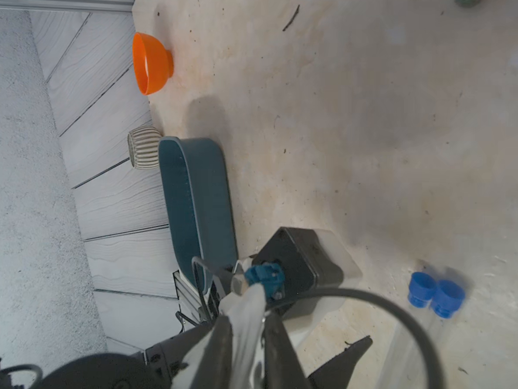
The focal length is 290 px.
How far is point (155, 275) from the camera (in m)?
0.804
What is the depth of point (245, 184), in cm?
41.6
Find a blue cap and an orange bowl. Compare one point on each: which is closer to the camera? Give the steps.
Blue cap: pixel (421, 287), depth ≈ 20.2 cm
Orange bowl: pixel (151, 56), depth ≈ 52.8 cm
Depths: 20.2 < 52.8
Answer: blue cap
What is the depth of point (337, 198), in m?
0.273
